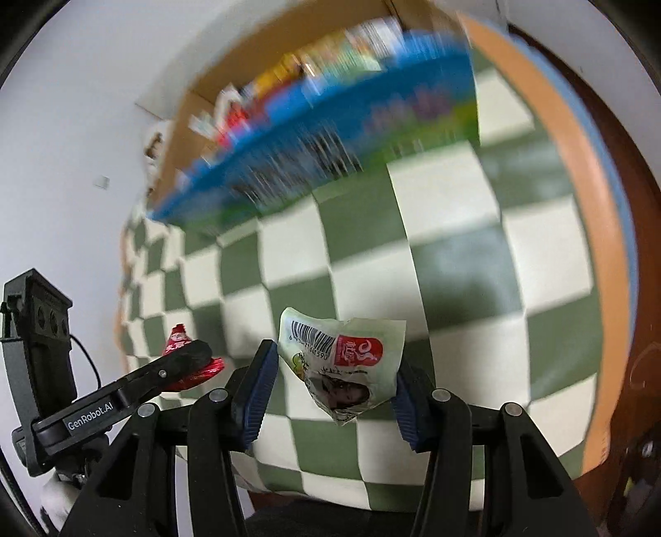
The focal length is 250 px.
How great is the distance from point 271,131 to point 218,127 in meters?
0.209

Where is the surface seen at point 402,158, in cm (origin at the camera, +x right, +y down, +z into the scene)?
(6.6, -10.2, 19.5)

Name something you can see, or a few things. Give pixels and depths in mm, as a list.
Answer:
- pale green packet [347, 364]: 92 mm

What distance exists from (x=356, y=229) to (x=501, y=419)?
18.0 cm

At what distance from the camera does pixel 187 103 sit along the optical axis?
0.875 feet

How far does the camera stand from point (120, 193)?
2.940ft

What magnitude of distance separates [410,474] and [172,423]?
0.209 m

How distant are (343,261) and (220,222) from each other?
155 mm

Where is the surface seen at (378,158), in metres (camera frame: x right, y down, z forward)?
(0.046, -0.103, 0.201)

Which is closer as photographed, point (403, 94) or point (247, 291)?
point (403, 94)

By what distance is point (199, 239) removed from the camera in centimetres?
31.8

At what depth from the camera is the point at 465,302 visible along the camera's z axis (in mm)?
163

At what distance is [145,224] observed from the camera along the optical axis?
415 mm

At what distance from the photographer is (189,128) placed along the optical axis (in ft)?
0.894

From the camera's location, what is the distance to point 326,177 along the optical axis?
22.3cm

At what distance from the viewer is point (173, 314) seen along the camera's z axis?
334mm

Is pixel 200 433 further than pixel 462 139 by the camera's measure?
No

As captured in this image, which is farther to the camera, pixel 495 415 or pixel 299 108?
pixel 299 108
